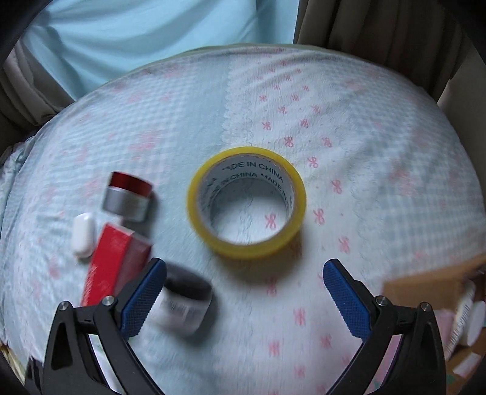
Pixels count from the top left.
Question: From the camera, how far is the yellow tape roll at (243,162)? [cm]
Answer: ~16.8 cm.

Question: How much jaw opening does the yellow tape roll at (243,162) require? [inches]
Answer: ~3.8 in.

